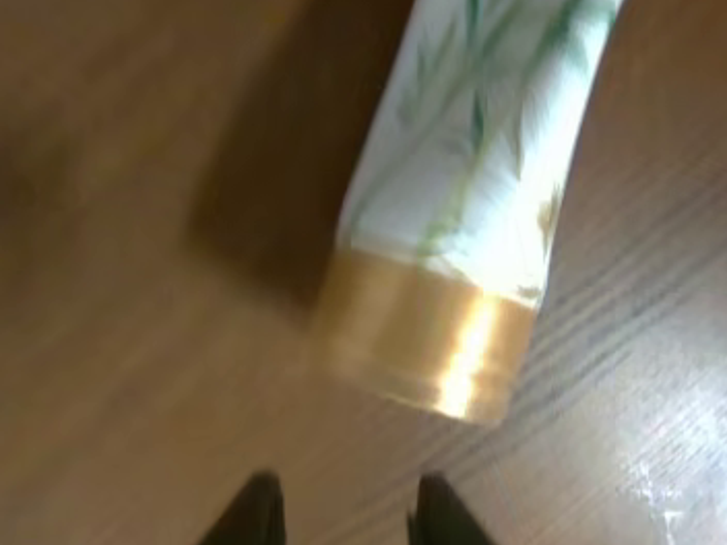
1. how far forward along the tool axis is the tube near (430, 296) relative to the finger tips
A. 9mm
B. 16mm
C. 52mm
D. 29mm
C. 52mm
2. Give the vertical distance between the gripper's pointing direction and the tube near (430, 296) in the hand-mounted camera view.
up 7mm
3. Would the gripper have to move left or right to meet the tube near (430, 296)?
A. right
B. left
A. right
